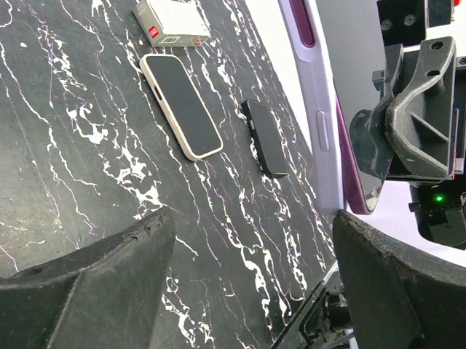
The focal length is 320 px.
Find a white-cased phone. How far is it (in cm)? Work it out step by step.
Pixel: (180, 105)
Endpoints: (156, 54), (208, 155)
Apparent span = sqrt((208 - 156)^2 + (155 - 54)^2) = 114 px
Actual span: about 15.2 cm
Distance = focal length * actual span / apparent span = 320 * 15.2 / 114 = 42.7 cm
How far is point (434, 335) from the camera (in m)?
0.065
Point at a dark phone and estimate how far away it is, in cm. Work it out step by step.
Pixel: (266, 138)
Endpoints: (254, 100), (277, 178)
Apparent span = sqrt((277 - 254)^2 + (178 - 100)^2) = 81 px
Actual span: about 15.3 cm
Distance = focal length * actual span / apparent span = 320 * 15.3 / 81 = 60.4 cm
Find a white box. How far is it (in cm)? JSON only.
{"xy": [171, 22], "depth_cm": 43.4}
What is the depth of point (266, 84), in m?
0.696
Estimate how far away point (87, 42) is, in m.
0.348
